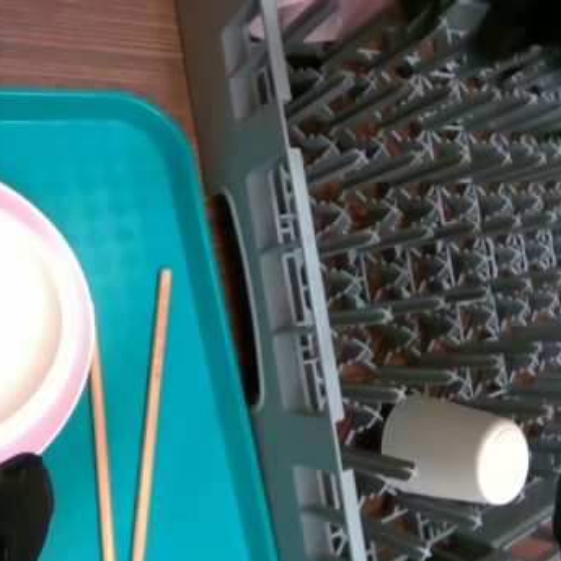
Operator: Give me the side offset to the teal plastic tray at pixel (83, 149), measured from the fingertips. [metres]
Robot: 0.141 to the left
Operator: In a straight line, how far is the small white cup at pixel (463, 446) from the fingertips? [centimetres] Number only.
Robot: 28.9
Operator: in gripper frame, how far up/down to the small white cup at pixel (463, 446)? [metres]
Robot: 0.175 down
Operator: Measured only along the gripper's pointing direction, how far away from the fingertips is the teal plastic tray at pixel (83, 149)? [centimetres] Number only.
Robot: 27.4
